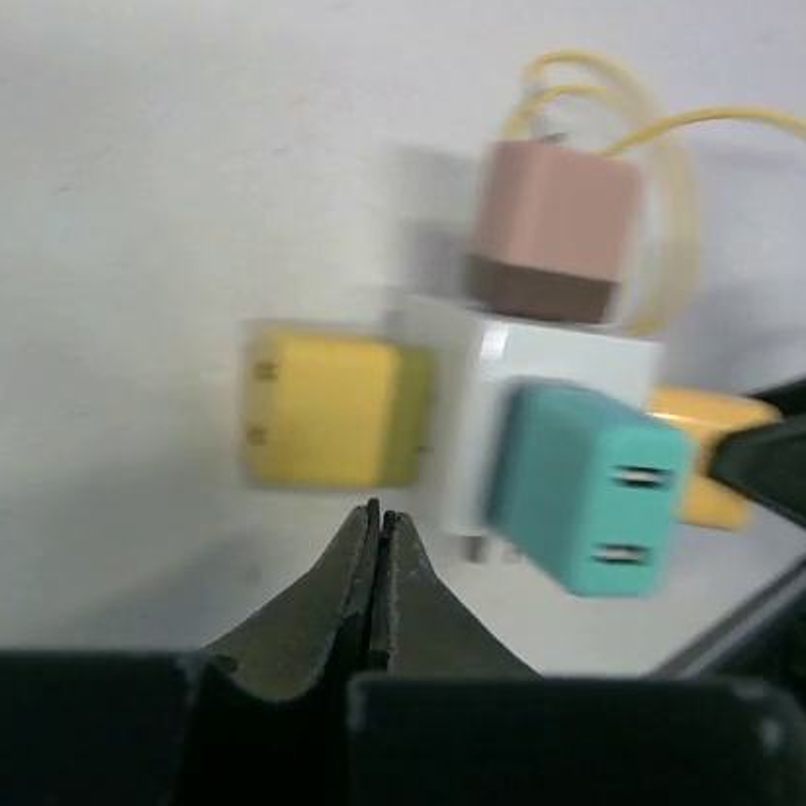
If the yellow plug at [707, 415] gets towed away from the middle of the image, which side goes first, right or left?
right
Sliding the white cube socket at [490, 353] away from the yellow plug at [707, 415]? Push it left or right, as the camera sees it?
left
